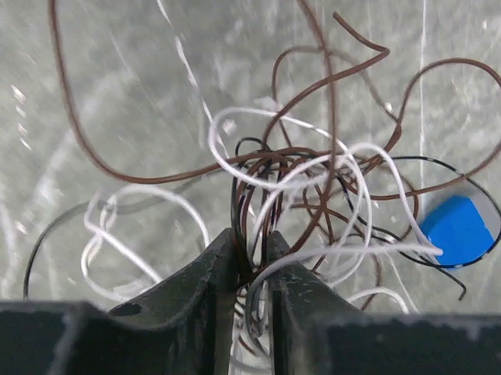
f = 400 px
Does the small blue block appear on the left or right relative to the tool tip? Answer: right
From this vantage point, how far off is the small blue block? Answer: 10.8 in
